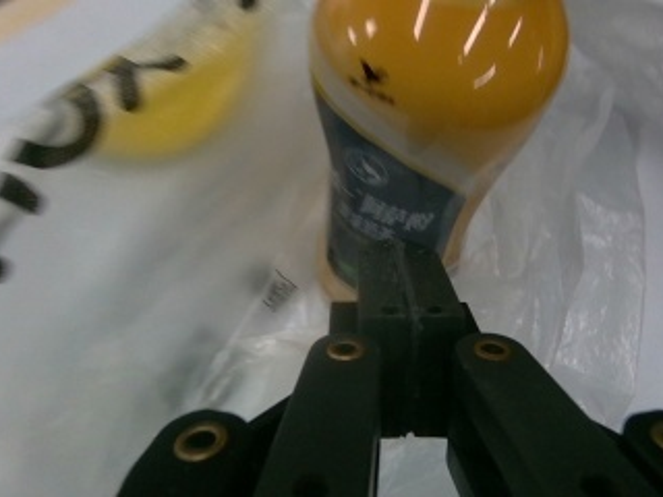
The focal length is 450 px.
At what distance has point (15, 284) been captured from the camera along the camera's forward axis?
0.673ft

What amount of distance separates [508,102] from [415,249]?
42 mm

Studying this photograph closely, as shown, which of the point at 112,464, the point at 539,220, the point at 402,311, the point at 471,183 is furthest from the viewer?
the point at 539,220

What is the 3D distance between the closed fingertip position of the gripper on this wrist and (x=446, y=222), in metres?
0.020

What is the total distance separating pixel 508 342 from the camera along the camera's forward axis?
0.071 meters

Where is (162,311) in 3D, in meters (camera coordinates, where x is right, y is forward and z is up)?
(-0.074, 0.201, -0.028)

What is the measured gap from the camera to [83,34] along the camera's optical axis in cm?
30.0

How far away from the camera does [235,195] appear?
23.0 centimetres

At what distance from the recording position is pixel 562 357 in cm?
19.6

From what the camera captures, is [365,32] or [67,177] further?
[67,177]

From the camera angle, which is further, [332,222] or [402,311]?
[332,222]

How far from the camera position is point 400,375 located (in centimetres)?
7.8

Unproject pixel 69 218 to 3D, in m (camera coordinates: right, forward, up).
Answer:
(-0.128, 0.224, 0.015)

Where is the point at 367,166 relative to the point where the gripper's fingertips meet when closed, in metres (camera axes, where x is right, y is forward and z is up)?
(-0.006, 0.003, 0.027)

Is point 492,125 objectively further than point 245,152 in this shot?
No

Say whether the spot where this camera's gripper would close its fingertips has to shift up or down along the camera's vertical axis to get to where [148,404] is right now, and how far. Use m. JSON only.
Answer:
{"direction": "down", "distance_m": 0.056}

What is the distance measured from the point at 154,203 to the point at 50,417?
10.3 cm

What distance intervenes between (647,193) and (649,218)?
0.018 metres

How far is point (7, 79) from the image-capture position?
0.275 meters

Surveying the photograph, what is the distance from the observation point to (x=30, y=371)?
185mm

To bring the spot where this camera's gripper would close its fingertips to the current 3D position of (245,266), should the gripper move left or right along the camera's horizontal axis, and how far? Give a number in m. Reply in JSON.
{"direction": "left", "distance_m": 0.055}

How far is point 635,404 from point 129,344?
216mm

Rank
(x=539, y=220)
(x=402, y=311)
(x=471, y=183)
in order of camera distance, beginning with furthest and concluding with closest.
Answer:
(x=539, y=220), (x=471, y=183), (x=402, y=311)

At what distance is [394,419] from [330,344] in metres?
0.019

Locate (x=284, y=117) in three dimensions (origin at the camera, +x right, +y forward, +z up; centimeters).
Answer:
(-2.6, 25.6, 7.5)

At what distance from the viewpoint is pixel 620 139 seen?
0.877 ft

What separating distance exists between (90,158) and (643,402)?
290 millimetres
